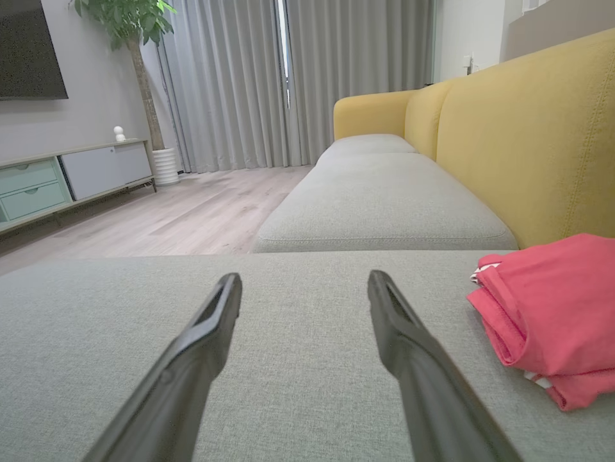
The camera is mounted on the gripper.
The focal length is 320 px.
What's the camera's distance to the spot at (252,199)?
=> Maybe 2.42 m.
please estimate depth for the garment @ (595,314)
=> Maybe 0.23 m.
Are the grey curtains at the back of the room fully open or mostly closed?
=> The curtains are mostly closed, with just a narrow gap between them.
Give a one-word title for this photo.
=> Lounge
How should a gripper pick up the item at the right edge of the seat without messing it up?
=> Grip all its layers together and lift gently so that it doesn't come unfolded.
